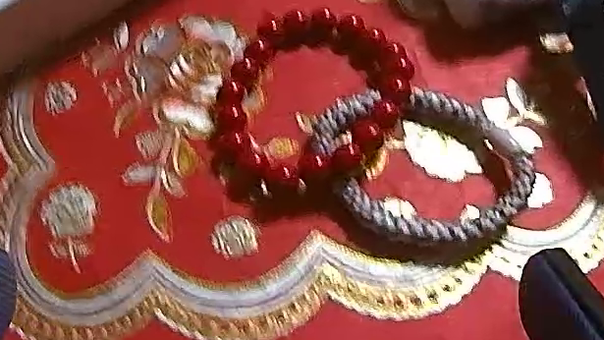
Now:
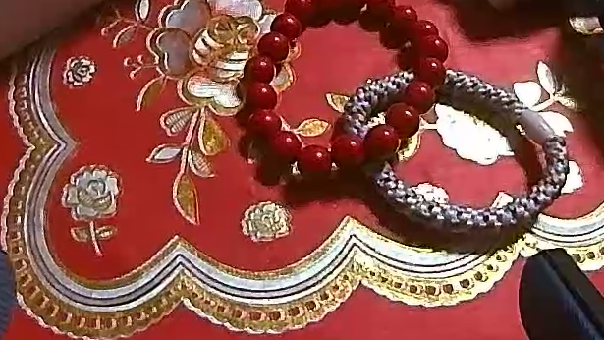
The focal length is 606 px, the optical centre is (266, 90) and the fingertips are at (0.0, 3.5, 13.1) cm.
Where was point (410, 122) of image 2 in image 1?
[376, 140]
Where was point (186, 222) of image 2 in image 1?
[159, 238]
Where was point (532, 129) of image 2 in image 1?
[500, 144]
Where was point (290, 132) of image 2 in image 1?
[259, 151]
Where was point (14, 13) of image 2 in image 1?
out of view
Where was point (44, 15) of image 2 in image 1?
[27, 43]
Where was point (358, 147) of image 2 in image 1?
[325, 165]
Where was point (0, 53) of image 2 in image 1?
out of view
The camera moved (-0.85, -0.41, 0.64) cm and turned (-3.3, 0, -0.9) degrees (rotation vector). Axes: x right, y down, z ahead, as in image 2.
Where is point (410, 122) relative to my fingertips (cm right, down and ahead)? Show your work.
Match in image 1: (376, 140)
Lens distortion: small
Without the rotation = (376, 140) rotated by (3.3, 0, 0.9) degrees = (375, 107)
Disparity in x = 375 - 410 = -35 px
Pixels from centre = 375 - 266 = 109 px
Depth = (focal length * move right - pixels from centre * move ahead) / disparity = (606 * (-0.85) - 109 * 0.64) / (-35) = (-515.1 - 69.76) / (-35) = -584.86 / (-35) = 16.7 cm
Right of the camera = (x - centre x) * depth / focal length = (410 - 266) * 16.7 / 606 = 4.0 cm
Down from the camera = (y - centre y) * depth / focal length = (122 - 90) * 16.7 / 606 = 0.9 cm
Offset = (right, down, depth) - fingertips = (4.0, 0.9, 16.7) - (0.0, 3.5, 13.1) = (4.0, -2.6, 3.6) cm
Between the fingers? no
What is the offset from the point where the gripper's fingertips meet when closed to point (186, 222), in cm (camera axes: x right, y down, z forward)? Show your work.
Match in image 1: (159, 238)
Lens distortion: small
Without the rotation = (159, 238) rotated by (3.3, 0, 0.9) degrees = (158, 200)
Disparity in x = 158 - 186 = -28 px
Pixels from centre = 158 - 266 = -108 px
Depth = (focal length * move right - pixels from centre * move ahead) / disparity = (606 * (-0.85) - (-108) * 0.64) / (-28) = (-515.1 - (-69.12)) / (-28) = -445.98 / (-28) = 15.9 cm
Right of the camera = (x - centre x) * depth / focal length = (186 - 266) * 15.9 / 606 = -2.1 cm
Down from the camera = (y - centre y) * depth / focal length = (222 - 90) * 15.9 / 606 = 3.5 cm
Offset = (right, down, depth) - fingertips = (-2.1, 3.5, 15.9) - (0.0, 3.5, 13.1) = (-2.1, 0.0, 2.8) cm
Between the fingers? no
